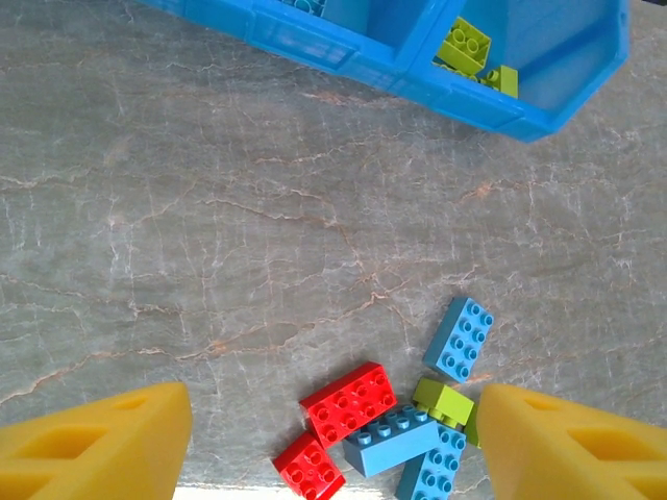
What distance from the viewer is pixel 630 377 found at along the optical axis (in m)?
0.43

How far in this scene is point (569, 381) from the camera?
39.7cm

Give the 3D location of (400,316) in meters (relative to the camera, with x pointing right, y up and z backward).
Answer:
(0.059, -0.053, -0.333)

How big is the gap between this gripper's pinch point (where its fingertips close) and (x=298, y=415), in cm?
21.6

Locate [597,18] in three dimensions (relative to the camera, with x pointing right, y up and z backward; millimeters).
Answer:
(212, 184, -320)

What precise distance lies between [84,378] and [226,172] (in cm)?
15.9

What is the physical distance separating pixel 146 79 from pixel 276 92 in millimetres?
92

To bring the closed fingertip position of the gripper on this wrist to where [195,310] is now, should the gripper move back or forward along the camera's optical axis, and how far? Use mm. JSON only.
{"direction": "forward", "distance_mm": 179}

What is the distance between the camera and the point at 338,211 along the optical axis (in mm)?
322

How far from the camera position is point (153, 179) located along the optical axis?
27.2 cm

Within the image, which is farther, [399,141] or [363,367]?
[399,141]

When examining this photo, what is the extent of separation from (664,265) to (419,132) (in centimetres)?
35.6

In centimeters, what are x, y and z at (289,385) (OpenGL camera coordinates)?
(-2.8, -9.6, -29.2)

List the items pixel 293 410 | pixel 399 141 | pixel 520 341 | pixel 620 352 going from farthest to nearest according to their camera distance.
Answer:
1. pixel 620 352
2. pixel 520 341
3. pixel 399 141
4. pixel 293 410

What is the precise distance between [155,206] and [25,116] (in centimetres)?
9.1

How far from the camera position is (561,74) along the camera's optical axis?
34.2 cm

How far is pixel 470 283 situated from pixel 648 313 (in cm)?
25.4

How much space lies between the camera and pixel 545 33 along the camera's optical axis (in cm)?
36.7

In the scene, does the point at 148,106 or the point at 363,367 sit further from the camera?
the point at 363,367

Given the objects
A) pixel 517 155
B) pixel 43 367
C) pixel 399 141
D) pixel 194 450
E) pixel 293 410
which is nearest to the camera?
pixel 43 367

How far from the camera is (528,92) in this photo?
1.221 ft

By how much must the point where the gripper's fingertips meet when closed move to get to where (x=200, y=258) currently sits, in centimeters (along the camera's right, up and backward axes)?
(-8.8, 2.9, -18.5)

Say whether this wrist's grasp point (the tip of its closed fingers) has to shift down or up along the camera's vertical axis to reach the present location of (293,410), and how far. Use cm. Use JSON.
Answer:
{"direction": "down", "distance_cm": 7.9}

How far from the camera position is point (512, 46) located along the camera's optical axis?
15.81 inches

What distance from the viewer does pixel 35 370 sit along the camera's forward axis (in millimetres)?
236

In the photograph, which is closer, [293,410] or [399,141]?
[293,410]

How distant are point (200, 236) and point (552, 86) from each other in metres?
0.32
